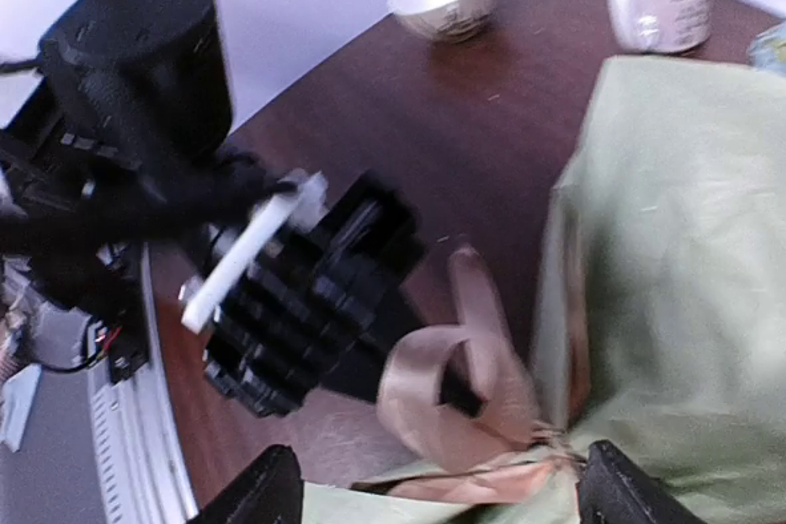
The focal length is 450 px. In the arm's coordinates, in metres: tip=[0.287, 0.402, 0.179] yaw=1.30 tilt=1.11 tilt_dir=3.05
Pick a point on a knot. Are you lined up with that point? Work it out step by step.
Knot: pixel (539, 451)
Where the gripper would land if it went straight down: (524, 495)
Error right in the image ≈ 0.008 m
Error up in the image ≈ 0.021 m
Image right, in the arm's axes = (cos(yaw), sin(yaw)) = (cos(1.30), sin(1.30)) = (0.267, 0.964)
Image up, in the arm's axes = (-sin(yaw), cos(yaw)) = (-0.964, 0.267)
Move = error right * image right + error up * image up = 0.008 * (0.267, 0.964) + 0.021 * (-0.964, 0.267) = (-0.018, 0.013) m
Goal = tip + move = (0.287, 0.402) + (-0.018, 0.013) = (0.269, 0.415) m
Length of the move = sqrt((-0.018)^2 + 0.013^2) = 0.022 m
Lined up (within 0.02 m)? 0.022 >= 0.02, so no
